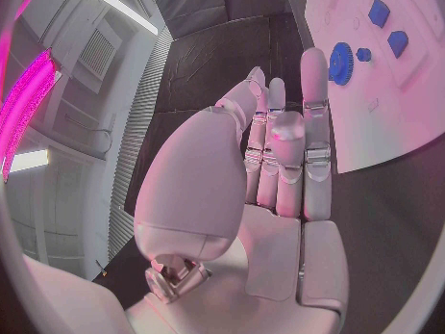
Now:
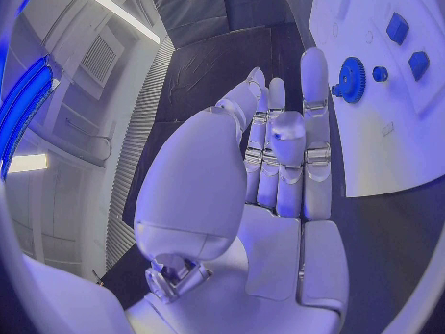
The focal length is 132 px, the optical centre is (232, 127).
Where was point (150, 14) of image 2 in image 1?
[147, 6]
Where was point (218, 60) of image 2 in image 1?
[217, 49]
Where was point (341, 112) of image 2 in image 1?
[332, 94]
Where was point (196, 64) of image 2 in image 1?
[195, 54]
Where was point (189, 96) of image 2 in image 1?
[188, 86]
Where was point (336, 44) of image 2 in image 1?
[328, 32]
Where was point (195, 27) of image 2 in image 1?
[194, 17]
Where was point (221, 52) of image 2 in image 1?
[220, 42]
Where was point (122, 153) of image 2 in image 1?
[122, 144]
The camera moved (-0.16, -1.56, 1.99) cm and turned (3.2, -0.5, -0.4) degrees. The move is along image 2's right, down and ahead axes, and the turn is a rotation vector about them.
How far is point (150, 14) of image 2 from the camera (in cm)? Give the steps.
In image 1: (147, 6)
Lens distortion: too large to triangulate
Estimated depth ≈ 210.3 cm
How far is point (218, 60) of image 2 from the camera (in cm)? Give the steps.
In image 1: (217, 49)
Lens distortion: too large to triangulate
Estimated depth ≈ 108.6 cm
